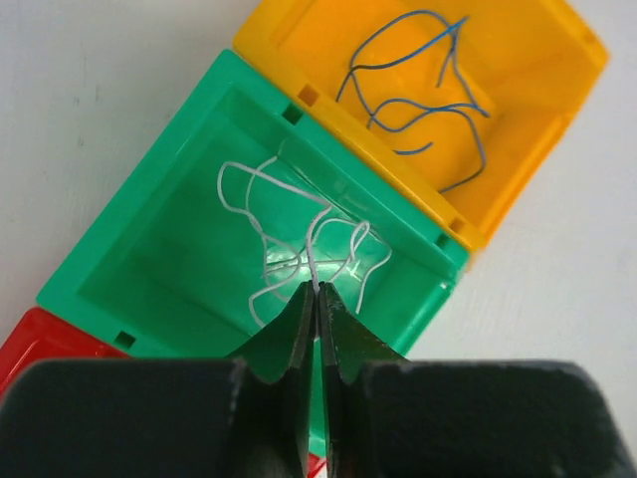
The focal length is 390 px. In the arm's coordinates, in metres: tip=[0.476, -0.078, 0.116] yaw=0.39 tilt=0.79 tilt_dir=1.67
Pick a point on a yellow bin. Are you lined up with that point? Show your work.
Yellow bin: pixel (531, 60)
Going straight down, the gripper lands at: (276, 252)
Gap right in the image ≈ 0.134 m
Gap up in the image ≈ 0.108 m
Image right, in the arm's axes = (cos(yaw), sin(yaw)) = (cos(0.39), sin(0.39)) = (0.925, 0.380)
Image up, in the arm's axes = (-sin(yaw), cos(yaw)) = (-0.380, 0.925)
Move = gap right × image right + gap up × image up = 0.134 × (0.925, 0.380) + 0.108 × (-0.380, 0.925) = (0.083, 0.151) m
Target = tip + move = (0.476, -0.078) + (0.083, 0.151) = (0.559, 0.073) m
Length of the move = √(0.083² + 0.151²) = 0.172 m
Lined up (within 0.02 m)? 0.172 ≥ 0.02, so no
